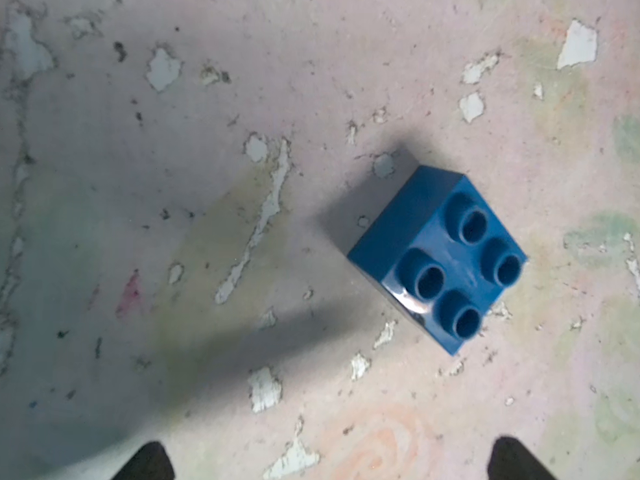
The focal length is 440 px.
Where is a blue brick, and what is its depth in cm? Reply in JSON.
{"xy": [440, 252], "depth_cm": 10.2}
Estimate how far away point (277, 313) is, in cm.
11.1
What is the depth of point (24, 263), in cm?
8.9
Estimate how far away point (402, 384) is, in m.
0.130
